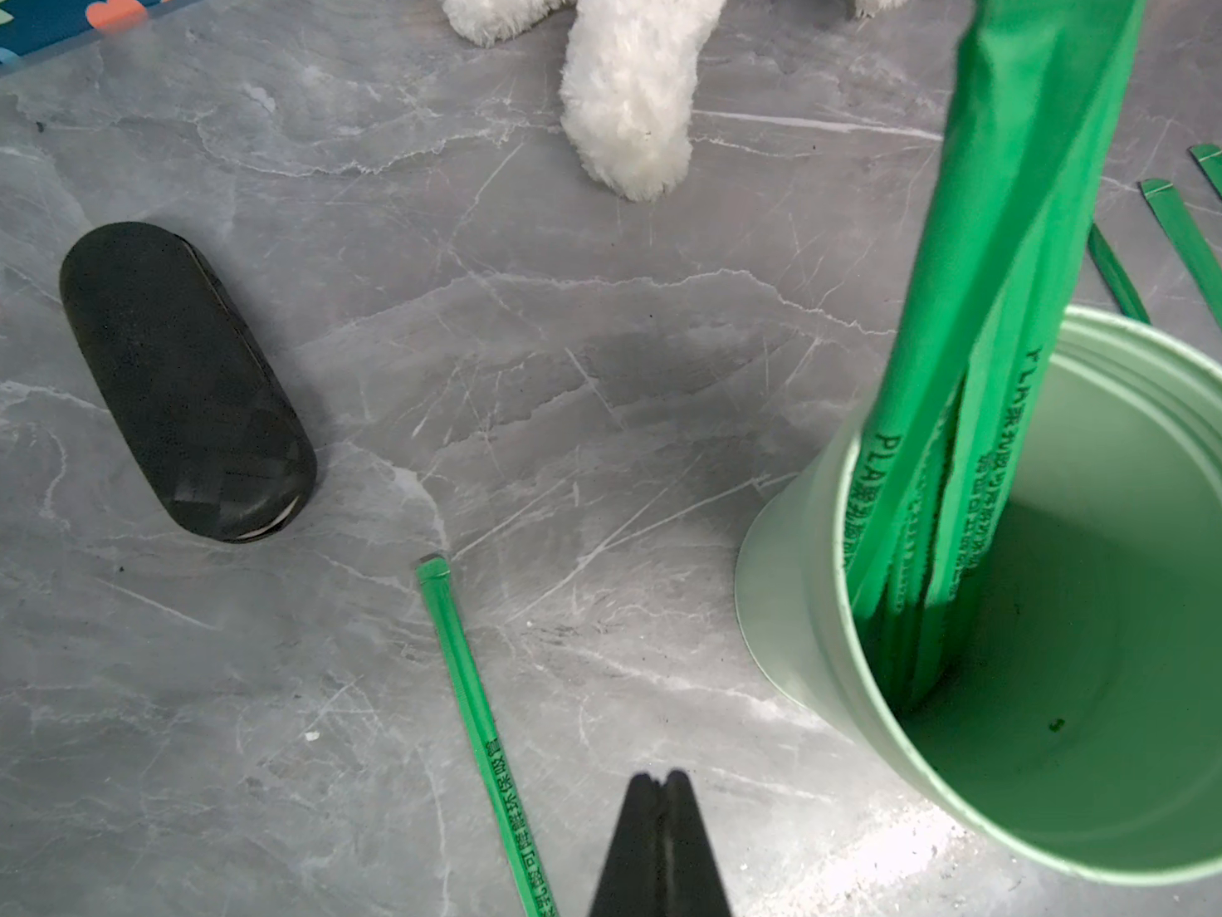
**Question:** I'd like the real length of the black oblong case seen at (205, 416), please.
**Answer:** My estimate is 167 mm.

